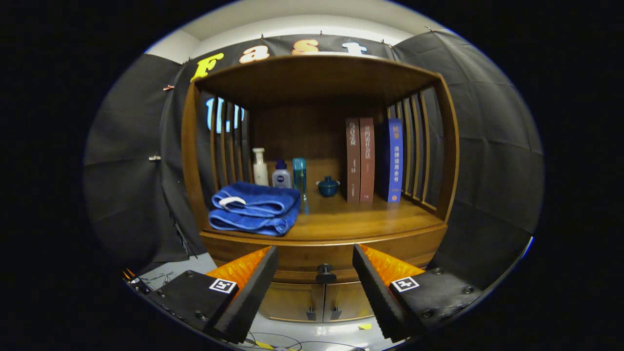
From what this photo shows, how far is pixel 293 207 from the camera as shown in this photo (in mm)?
360

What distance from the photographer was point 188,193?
0.24 metres

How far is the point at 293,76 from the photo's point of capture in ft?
0.95

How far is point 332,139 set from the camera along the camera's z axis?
23.17 inches

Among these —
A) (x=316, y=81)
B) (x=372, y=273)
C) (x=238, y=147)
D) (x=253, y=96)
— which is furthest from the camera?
(x=238, y=147)

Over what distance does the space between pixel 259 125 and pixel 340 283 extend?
65.8cm

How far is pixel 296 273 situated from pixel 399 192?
1.216ft

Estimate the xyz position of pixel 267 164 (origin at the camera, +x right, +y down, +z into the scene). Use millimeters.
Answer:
(-191, -79, 608)

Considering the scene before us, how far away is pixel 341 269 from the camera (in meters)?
0.26

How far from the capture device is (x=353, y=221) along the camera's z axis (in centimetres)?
32.3

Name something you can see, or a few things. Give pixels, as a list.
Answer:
- drawer knob (325,273)

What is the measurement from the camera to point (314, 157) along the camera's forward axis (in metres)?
0.61

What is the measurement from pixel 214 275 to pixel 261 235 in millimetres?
203

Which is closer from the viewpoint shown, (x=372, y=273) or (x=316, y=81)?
(x=372, y=273)

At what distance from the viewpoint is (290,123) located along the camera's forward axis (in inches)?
22.70

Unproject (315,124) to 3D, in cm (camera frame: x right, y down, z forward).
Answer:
(-0.1, -25.4, 57.6)

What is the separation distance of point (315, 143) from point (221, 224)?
1.508ft

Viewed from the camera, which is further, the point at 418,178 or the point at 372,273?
the point at 418,178
